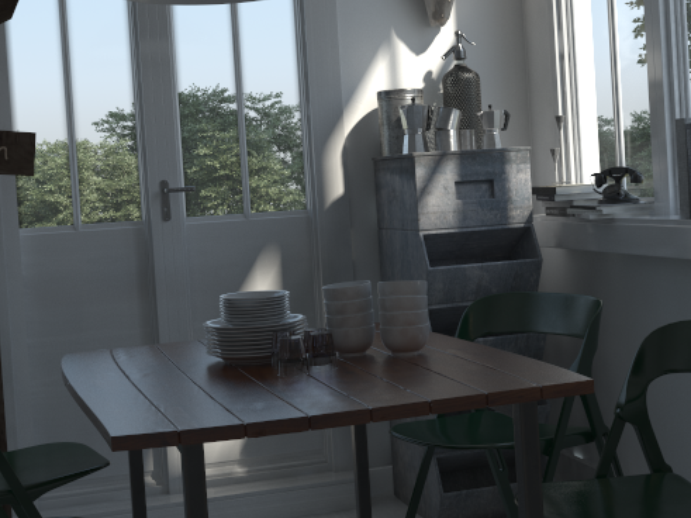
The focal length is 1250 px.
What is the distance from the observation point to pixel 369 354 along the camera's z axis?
363 cm

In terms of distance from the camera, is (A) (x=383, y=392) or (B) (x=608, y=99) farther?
(B) (x=608, y=99)

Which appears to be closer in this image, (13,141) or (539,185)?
(13,141)

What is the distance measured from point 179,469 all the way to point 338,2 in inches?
84.7

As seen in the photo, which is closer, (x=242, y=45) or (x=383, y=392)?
(x=383, y=392)

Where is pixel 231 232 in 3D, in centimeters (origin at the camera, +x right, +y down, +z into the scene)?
(-50, -11, 550)

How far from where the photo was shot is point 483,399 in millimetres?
2805

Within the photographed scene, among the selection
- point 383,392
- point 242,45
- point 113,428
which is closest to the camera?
point 113,428

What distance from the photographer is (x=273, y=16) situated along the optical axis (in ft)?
18.1

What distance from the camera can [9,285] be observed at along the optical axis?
5235 millimetres

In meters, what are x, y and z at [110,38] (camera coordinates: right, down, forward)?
(-1.00, -0.94, 5.35)

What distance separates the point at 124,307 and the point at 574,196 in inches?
77.2

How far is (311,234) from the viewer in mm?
5583

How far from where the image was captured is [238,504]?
210 inches

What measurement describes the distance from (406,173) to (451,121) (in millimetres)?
334

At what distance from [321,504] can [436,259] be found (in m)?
1.18

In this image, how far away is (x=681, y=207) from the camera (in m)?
4.22

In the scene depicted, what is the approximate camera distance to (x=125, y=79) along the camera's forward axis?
5.37 meters

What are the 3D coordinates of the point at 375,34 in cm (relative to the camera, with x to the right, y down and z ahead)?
(13, -101, 558)

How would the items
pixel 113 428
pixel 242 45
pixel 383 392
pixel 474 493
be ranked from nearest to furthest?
pixel 113 428, pixel 383 392, pixel 474 493, pixel 242 45

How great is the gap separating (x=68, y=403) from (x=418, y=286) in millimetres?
2345

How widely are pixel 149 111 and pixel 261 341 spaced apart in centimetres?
206

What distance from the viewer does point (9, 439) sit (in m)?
5.25
